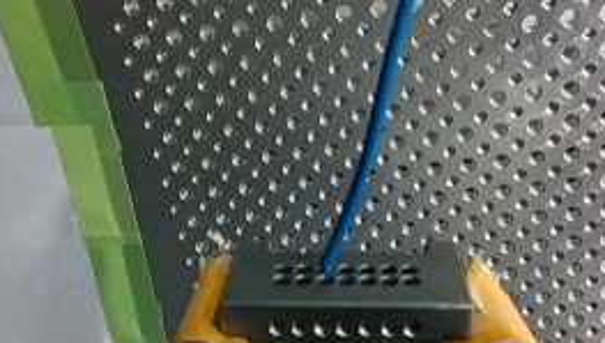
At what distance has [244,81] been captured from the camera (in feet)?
1.354

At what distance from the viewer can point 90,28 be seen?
413 millimetres

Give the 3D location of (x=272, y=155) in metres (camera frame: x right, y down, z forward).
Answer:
(-0.019, -0.010, 0.435)

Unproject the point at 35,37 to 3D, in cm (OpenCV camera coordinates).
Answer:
(-15.7, -7.9, 42.1)

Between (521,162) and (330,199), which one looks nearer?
(521,162)

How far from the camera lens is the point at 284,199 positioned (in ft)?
1.454

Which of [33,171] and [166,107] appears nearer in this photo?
[166,107]

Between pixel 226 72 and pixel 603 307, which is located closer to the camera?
pixel 226 72

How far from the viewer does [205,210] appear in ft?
1.495

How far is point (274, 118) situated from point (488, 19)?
0.136 metres

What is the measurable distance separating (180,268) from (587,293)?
0.889ft

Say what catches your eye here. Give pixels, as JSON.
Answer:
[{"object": "blue cable", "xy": [387, 97]}, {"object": "dark grey connector", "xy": [341, 293]}]

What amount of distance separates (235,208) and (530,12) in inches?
8.45

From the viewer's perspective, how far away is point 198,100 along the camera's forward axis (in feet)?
1.386

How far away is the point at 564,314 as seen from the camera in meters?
0.449

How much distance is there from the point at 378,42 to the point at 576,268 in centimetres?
19.4

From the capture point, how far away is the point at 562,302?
0.446m

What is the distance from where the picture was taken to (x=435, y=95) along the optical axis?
0.399m
